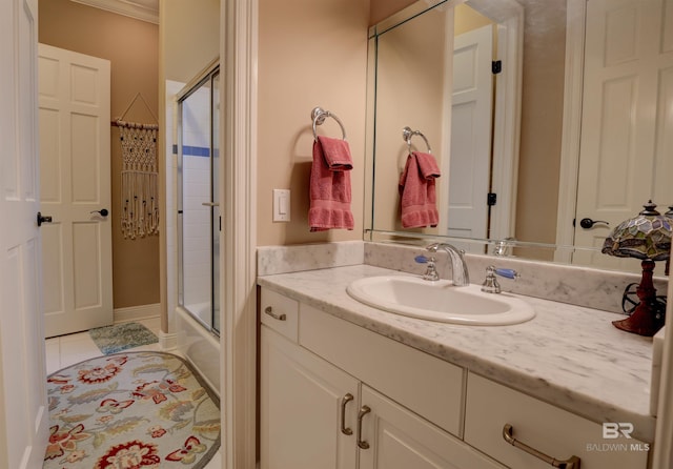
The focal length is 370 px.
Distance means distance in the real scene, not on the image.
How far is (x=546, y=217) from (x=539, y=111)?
0.31 meters

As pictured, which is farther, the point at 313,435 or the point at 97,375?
the point at 97,375

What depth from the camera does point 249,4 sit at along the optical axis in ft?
3.84

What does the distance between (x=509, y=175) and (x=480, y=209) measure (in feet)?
0.48

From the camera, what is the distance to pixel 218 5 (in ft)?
7.43

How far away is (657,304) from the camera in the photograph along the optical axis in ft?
2.40

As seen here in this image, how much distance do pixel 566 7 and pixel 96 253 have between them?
3.26 meters

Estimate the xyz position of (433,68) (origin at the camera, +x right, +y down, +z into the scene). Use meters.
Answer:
(0.37, -0.63, 1.39)

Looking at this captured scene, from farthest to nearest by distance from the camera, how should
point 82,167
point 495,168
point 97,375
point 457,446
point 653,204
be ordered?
point 82,167
point 97,375
point 495,168
point 653,204
point 457,446

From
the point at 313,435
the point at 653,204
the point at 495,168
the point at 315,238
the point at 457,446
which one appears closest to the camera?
the point at 457,446

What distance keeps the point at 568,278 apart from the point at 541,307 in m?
0.12

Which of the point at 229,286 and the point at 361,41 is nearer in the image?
the point at 229,286

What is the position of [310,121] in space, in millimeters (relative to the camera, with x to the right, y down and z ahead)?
(-95, -418, 1352)

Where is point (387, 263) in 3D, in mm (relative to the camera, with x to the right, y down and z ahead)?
(203, 115, 1459)

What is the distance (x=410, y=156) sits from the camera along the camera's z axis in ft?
4.77

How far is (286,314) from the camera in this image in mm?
1115

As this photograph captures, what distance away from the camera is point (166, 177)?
97.0 inches

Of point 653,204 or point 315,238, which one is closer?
point 653,204

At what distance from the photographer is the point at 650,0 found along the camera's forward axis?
0.87m

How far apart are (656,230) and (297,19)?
1226 mm

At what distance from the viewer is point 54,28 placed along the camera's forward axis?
2.70m

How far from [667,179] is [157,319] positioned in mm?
3456

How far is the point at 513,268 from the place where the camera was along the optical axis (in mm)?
1075
